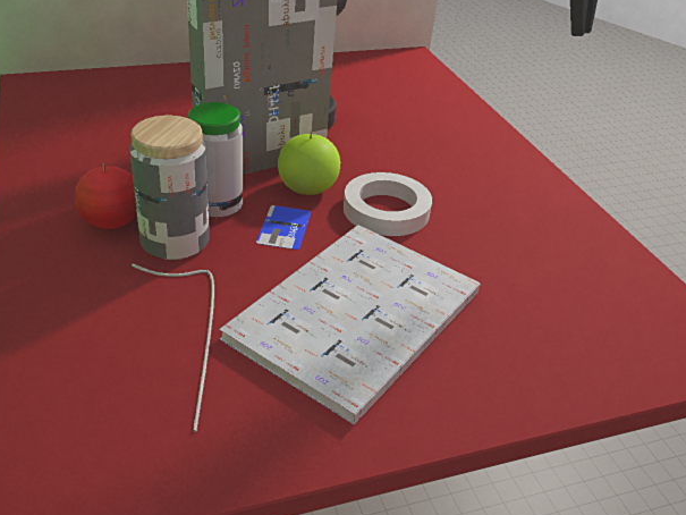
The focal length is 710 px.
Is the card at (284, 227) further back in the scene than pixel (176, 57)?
no
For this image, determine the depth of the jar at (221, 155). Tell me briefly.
About 84.4 cm from the camera.
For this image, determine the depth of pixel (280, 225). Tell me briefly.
Its depth is about 90.2 cm.
